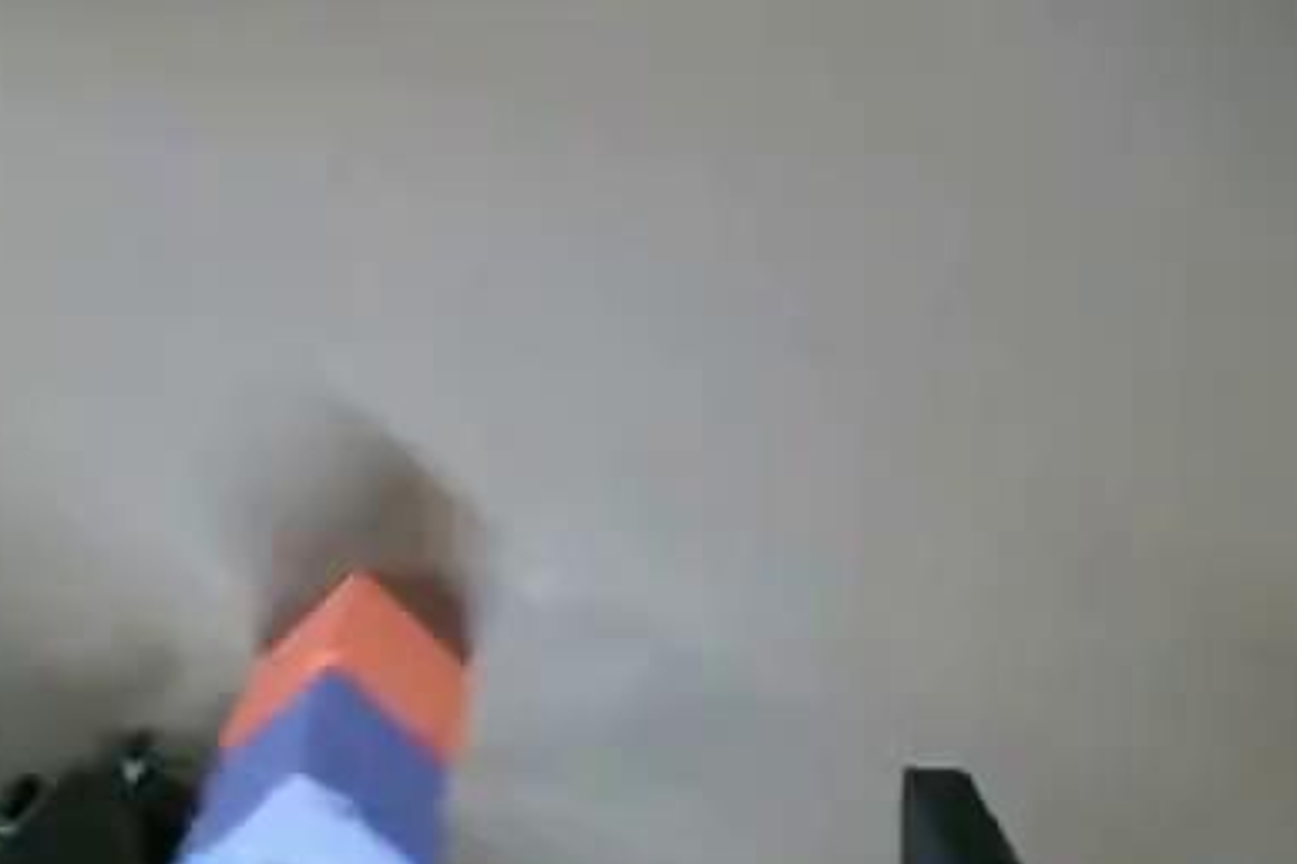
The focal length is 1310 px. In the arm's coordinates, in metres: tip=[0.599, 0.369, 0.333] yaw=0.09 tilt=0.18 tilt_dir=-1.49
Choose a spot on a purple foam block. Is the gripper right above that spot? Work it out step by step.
Purple foam block: pixel (314, 835)
Where the gripper would land: (578, 206)
Gap right in the image ≈ -0.084 m
Gap up in the image ≈ -0.177 m
Image right, in the arm's axes = (cos(yaw), sin(yaw)) = (cos(0.09), sin(0.09)) = (0.996, 0.090)
Image up, in the arm's axes = (-sin(yaw), cos(yaw)) = (-0.090, 0.996)
Move = gap right * image right + gap up * image up = -0.084 * (0.996, 0.090) + (-0.177) * (-0.090, 0.996) = (-0.068, -0.184) m
Target = tip + move = (0.599, 0.369) + (-0.068, -0.184) = (0.531, 0.185) m
Length of the move = sqrt((-0.068)^2 + (-0.184)^2) = 0.196 m
Lined up (within 0.02 m)? 0.196 >= 0.02, so no
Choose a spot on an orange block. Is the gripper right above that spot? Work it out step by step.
Orange block: pixel (361, 633)
Where the gripper would land: (578, 206)
Gap right in the image ≈ -0.082 m
Gap up in the image ≈ -0.153 m
Image right, in the arm's axes = (cos(yaw), sin(yaw)) = (cos(0.09), sin(0.09)) = (0.996, 0.090)
Image up, in the arm's axes = (-sin(yaw), cos(yaw)) = (-0.090, 0.996)
Move = gap right * image right + gap up * image up = -0.082 * (0.996, 0.090) + (-0.153) * (-0.090, 0.996) = (-0.068, -0.160) m
Target = tip + move = (0.599, 0.369) + (-0.068, -0.160) = (0.531, 0.209) m
Length of the move = sqrt((-0.068)^2 + (-0.160)^2) = 0.174 m
Lined up (within 0.02 m)? 0.174 >= 0.02, so no
